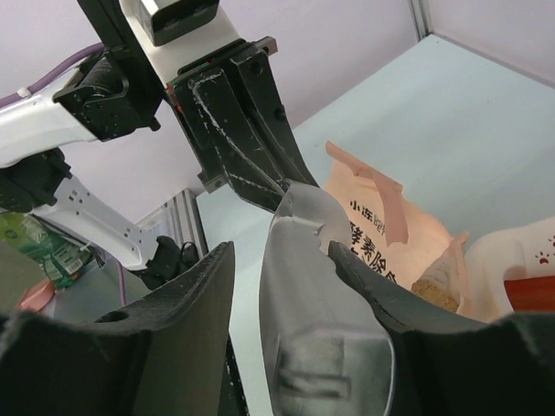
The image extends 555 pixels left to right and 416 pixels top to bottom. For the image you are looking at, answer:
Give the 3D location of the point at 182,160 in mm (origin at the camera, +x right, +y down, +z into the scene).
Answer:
(-241, -120, 909)

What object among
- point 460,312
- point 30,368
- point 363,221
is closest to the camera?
point 30,368

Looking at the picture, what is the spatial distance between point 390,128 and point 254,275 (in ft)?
1.326

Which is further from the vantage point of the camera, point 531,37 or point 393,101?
point 393,101

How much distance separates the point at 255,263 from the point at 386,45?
61.9 cm

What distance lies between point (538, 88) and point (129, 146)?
0.840 m

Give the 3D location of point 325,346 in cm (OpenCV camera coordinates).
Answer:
(1.0, 2.9, 7.5)

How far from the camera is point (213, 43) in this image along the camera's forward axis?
0.224 metres

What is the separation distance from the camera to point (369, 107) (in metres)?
0.797

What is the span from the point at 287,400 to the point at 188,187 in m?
0.926

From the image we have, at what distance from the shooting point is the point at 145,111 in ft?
1.022

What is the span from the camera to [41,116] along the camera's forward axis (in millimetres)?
348

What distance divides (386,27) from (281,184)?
0.782m

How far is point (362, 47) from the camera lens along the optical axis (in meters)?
0.853

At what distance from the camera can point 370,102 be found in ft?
2.637

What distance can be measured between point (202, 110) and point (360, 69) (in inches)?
30.26

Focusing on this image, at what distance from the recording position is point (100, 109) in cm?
31.0

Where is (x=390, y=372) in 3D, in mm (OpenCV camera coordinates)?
(20, 29, 62)

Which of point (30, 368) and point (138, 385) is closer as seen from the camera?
point (30, 368)

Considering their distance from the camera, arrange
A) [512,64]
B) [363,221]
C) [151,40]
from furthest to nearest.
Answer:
[512,64]
[363,221]
[151,40]

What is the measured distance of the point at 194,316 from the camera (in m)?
0.081

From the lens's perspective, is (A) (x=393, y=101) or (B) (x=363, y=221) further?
(A) (x=393, y=101)

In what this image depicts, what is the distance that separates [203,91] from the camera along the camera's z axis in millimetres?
210
